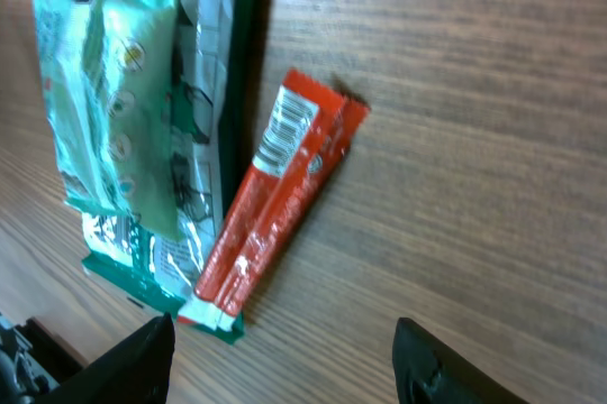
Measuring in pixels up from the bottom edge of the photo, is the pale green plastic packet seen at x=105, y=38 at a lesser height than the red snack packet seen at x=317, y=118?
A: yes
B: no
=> B
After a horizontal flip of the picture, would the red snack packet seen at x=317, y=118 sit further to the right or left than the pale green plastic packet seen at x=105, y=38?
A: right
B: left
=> B
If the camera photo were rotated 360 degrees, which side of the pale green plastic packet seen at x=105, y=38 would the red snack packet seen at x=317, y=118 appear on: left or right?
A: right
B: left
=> A
